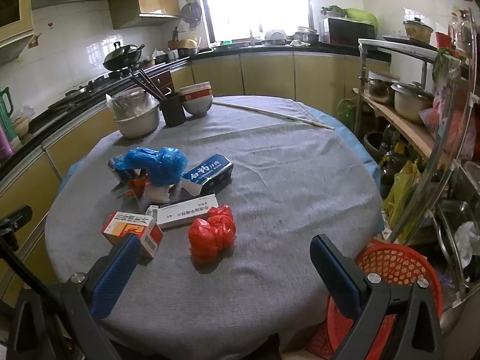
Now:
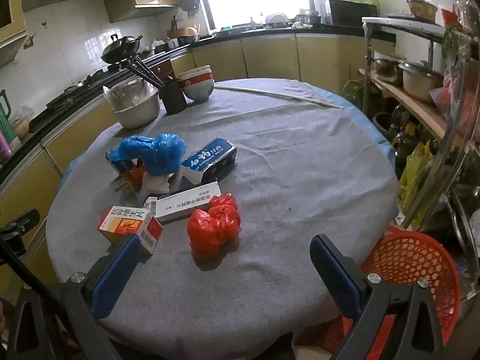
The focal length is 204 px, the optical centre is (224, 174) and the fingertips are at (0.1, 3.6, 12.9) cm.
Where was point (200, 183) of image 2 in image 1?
[198, 195]
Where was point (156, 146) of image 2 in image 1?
[161, 159]
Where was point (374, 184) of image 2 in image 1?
[358, 200]
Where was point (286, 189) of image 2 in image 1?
[277, 203]
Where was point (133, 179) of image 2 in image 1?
[135, 188]
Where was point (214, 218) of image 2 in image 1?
[213, 226]
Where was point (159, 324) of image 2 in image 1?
[162, 322]
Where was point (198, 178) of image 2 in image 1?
[197, 190]
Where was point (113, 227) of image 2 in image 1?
[117, 231]
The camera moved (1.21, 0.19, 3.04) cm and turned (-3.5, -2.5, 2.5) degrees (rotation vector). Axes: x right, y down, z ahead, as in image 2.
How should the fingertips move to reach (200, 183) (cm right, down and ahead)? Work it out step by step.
In image 1: (198, 195)
Lens distortion: small
With the camera's turn undone = (198, 195) rotated by (3.5, 2.5, -2.5) degrees = (208, 183)
Parallax in x = 208 - 200 = 8 px, too small to triangulate
Depth ~ 31.9 cm
Right of the camera = (x - centre x) * depth / focal length = (200 - 224) * 31.9 / 204 = -3.8 cm
Down from the camera = (y - centre y) * depth / focal length = (183 - 174) * 31.9 / 204 = 1.4 cm
From the fingertips = (right, down, depth) - fingertips = (-3.8, 1.4, 31.9) - (0.1, 3.6, 12.9) = (-3.9, -2.2, 19.0) cm
If I closed now, would that point be between the fingertips? no
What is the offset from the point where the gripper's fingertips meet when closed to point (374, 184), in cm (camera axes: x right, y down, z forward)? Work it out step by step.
In image 1: (358, 200)
Lens distortion: too large to triangulate
Depth ~ 24.2 cm
Right of the camera ~ 22.3 cm
Down from the camera ~ 1.4 cm
From the fingertips = (right, down, depth) - fingertips = (22.3, 1.4, 24.2) - (0.1, 3.6, 12.9) = (22.2, -2.2, 11.3) cm
If I closed now, would that point be between the fingertips? no
